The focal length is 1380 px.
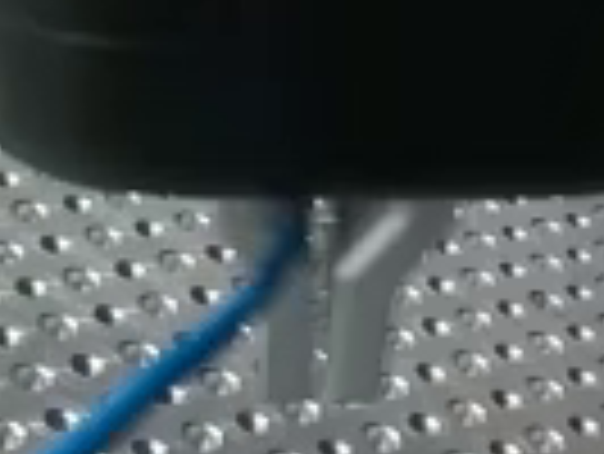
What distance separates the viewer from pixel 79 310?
0.325 metres

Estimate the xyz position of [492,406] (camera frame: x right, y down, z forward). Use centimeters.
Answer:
(4.7, 4.5, 34.5)

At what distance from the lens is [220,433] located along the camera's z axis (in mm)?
307

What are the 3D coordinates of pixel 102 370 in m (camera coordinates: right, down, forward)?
(-0.045, 0.033, 0.311)

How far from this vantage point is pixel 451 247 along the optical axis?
0.401 m

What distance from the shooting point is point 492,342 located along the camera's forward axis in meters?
0.367

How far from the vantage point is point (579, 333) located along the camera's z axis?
1.272ft

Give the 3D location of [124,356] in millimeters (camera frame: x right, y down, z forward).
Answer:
(-41, 30, 320)

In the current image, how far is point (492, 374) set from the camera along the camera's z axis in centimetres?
35.6

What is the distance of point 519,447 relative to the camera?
335mm

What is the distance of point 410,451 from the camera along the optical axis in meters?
0.322

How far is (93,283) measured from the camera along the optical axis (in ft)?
1.111
